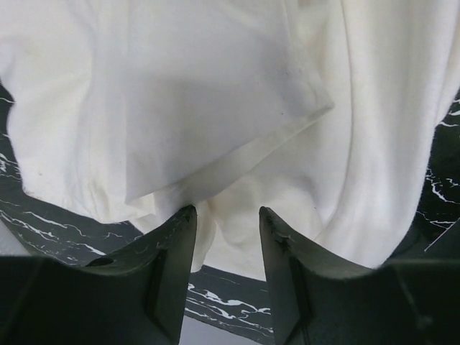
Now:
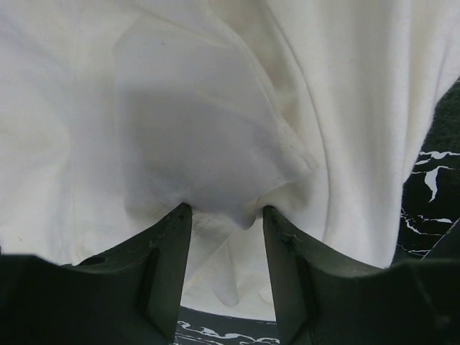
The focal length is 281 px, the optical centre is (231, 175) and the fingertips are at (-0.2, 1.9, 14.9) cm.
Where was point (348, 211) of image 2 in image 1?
[371, 159]
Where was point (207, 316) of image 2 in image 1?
[211, 275]
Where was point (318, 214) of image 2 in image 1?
[335, 160]
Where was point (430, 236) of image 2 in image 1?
[457, 204]
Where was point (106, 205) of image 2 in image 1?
[117, 138]
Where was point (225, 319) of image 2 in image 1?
[228, 280]
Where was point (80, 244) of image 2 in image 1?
[93, 177]
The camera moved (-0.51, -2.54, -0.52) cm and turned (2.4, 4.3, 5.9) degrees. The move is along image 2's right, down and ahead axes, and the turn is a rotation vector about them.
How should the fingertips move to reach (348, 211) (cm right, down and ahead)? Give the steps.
In image 1: (371, 159)
Lens distortion: small
Without the rotation = (371, 159) rotated by (-2.4, -4.3, -5.9) degrees = (344, 158)
Shift in y = 158 - 211 = -53 px
Pixels from centre = 158 - 175 = -17 px
Depth = (focal length * move down - pixels from centre * move ahead) / shift = (281 * (-2.54) - (-17) * (-0.52)) / (-53) = (-713.74 - 8.84) / (-53) = -722.58 / (-53) = 13.6 cm
Right of the camera = (x - centre x) * depth / focal length = (348 - 231) * 13.6 / 281 = 5.7 cm
Down from the camera = (y - centre y) * depth / focal length = (211 - 175) * 13.6 / 281 = 1.7 cm
From the fingertips = (right, down, depth) - fingertips = (5.7, 1.7, 13.6) - (-0.2, 1.9, 14.9) = (5.9, -0.2, -1.3) cm
If I closed now, would that point be between the fingertips? no
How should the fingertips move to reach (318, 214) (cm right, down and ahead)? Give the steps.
In image 1: (335, 160)
Lens distortion: small
Without the rotation = (335, 160) rotated by (-2.4, -4.3, -5.9) degrees = (310, 163)
Shift in y = 163 - 214 = -51 px
Pixels from centre = 163 - 175 = -12 px
Depth = (focal length * move down - pixels from centre * move ahead) / shift = (281 * (-2.54) - (-12) * (-0.52)) / (-51) = (-713.74 - 6.24) / (-51) = -719.98 / (-51) = 14.1 cm
Right of the camera = (x - centre x) * depth / focal length = (318 - 231) * 14.1 / 281 = 4.4 cm
Down from the camera = (y - centre y) * depth / focal length = (214 - 175) * 14.1 / 281 = 2.0 cm
From the fingertips = (right, down, depth) - fingertips = (4.4, 2.0, 14.1) - (-0.2, 1.9, 14.9) = (4.6, 0.1, -0.8) cm
If I closed now, would that point be between the fingertips? maybe
